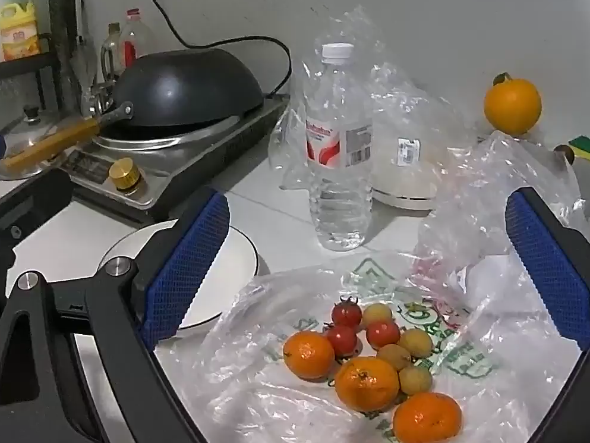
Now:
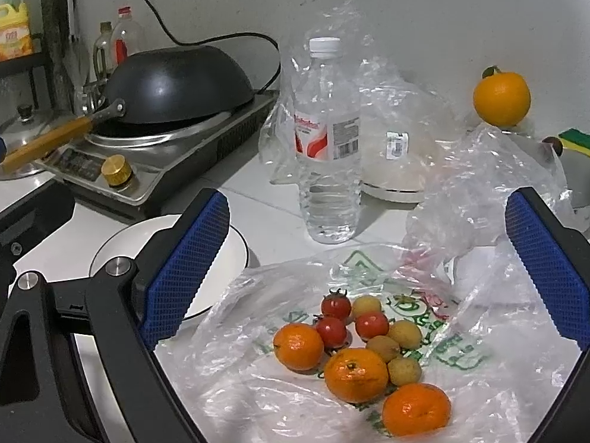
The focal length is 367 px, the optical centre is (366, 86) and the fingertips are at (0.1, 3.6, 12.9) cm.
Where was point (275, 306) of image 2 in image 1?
[284, 313]
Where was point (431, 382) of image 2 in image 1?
[441, 391]
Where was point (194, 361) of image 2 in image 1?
[202, 369]
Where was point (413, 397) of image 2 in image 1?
[424, 406]
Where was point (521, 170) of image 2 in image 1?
[534, 179]
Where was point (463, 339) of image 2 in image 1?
[473, 348]
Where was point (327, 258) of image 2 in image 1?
[337, 266]
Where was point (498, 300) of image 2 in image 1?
[509, 309]
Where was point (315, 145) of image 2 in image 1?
[327, 152]
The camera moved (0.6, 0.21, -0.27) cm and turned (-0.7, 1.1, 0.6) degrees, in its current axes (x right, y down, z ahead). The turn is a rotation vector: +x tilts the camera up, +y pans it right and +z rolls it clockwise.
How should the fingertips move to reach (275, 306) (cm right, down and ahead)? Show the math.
Match in image 1: (284, 313)
Lens distortion: too large to triangulate
Depth ≈ 27.3 cm
Right of the camera ≈ -8.0 cm
Down from the camera ≈ 19.3 cm
From the fingertips = (right, down, depth) - fingertips = (-8.0, 19.3, 27.3) - (0.1, 3.6, 12.9) = (-8.1, 15.7, 14.4) cm
Between the fingers? no
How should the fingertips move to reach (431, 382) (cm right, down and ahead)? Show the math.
Match in image 1: (441, 391)
Lens distortion: too large to triangulate
Depth ≈ 20.6 cm
Right of the camera ≈ 4.8 cm
Down from the camera ≈ 22.3 cm
From the fingertips = (right, down, depth) - fingertips = (4.8, 22.3, 20.6) - (0.1, 3.6, 12.9) = (4.7, 18.7, 7.7) cm
Between the fingers? no
